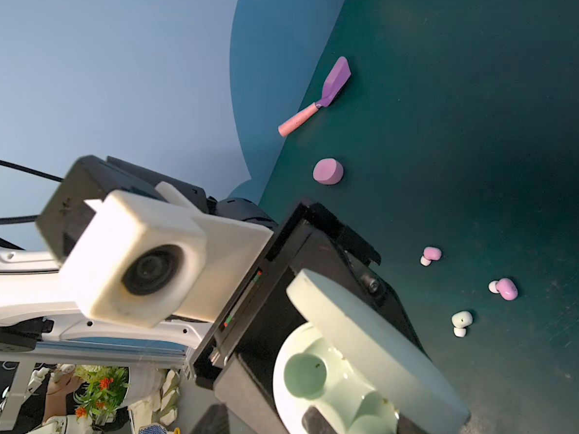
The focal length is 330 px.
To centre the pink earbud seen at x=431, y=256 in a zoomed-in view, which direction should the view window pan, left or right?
right

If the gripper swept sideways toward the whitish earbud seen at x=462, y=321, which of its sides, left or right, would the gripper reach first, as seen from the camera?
left

